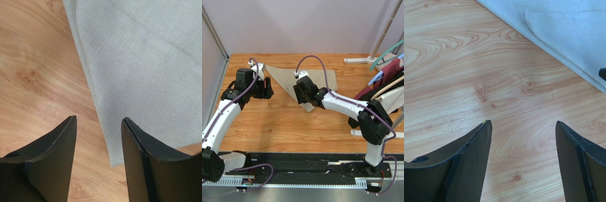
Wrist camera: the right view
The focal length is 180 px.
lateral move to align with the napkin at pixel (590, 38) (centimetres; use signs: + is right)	+13.2
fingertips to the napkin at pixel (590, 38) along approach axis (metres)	0.253
